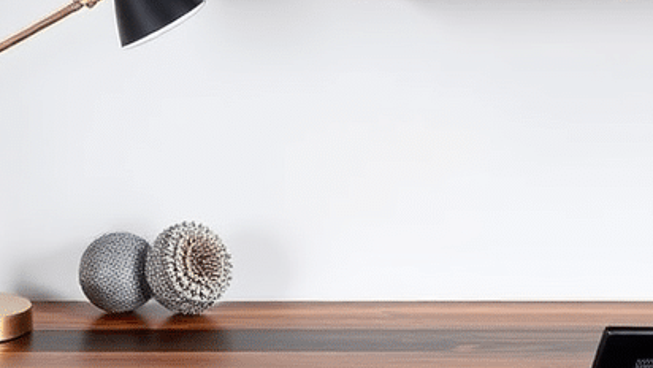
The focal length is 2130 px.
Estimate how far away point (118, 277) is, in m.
2.87
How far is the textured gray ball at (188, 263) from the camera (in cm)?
286.1
